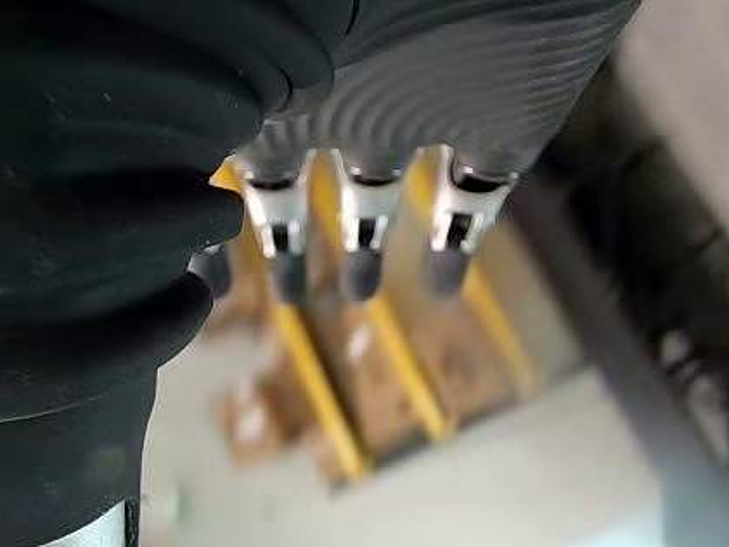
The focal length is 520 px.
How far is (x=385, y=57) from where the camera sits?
76 millimetres

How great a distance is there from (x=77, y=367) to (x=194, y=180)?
0.084ft

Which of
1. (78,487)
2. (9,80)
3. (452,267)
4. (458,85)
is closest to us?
(9,80)

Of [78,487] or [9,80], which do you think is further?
[78,487]

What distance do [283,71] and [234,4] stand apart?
0.011m

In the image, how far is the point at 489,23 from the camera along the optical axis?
7.0cm

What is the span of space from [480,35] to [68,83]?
5.0 cm

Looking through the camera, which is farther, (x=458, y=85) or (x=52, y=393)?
(x=458, y=85)

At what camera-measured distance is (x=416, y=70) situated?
8.1 cm

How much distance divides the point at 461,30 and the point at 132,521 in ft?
0.279

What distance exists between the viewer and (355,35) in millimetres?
66

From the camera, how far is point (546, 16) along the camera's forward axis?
7.0 cm

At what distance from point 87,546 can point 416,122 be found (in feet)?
0.281

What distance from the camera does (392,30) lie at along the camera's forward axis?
0.222 ft

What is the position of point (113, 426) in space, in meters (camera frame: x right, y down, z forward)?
(-0.032, 0.020, 0.062)

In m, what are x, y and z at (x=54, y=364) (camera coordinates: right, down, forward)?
(-0.032, 0.009, 0.050)

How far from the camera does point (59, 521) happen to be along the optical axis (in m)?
0.061

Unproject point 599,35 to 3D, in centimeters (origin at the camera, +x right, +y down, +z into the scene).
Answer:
(3.0, -3.0, 7.7)

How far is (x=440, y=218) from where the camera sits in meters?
0.157

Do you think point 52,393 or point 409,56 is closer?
point 52,393

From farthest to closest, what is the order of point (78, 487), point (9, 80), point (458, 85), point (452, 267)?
point (452, 267)
point (458, 85)
point (78, 487)
point (9, 80)

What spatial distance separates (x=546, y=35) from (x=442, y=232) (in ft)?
0.291

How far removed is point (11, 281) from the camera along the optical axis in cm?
4.5
